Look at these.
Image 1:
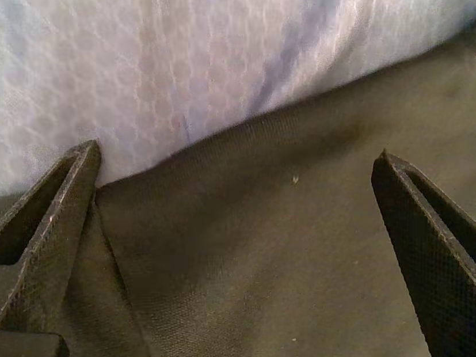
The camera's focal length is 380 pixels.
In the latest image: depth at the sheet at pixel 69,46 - 10.5 cm
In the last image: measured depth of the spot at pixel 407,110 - 13.9 cm
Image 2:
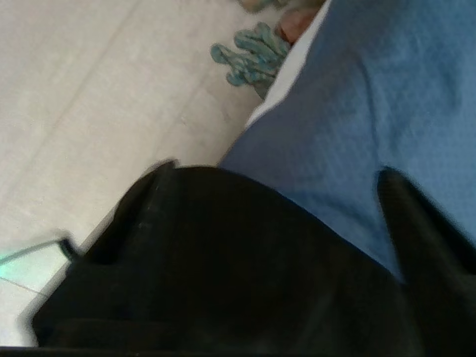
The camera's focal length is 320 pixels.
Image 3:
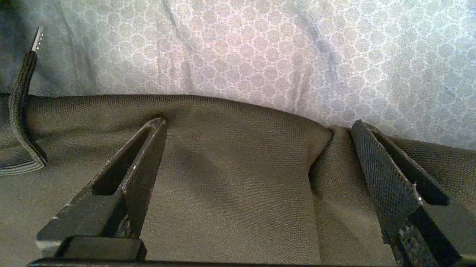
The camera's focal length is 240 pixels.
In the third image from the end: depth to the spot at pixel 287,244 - 13.4 cm
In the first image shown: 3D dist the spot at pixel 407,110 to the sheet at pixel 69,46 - 11.6 cm
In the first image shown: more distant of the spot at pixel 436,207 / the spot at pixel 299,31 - The spot at pixel 299,31
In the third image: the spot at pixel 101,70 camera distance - 13.6 cm
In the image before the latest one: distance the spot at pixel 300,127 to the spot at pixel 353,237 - 8.3 cm
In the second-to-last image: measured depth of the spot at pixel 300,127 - 22.7 cm
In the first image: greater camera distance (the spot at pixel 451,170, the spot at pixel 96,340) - The spot at pixel 451,170
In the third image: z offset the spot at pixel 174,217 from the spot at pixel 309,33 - 2.2 cm
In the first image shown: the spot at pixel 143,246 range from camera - 11.9 cm
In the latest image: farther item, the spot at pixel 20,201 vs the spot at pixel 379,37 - The spot at pixel 20,201
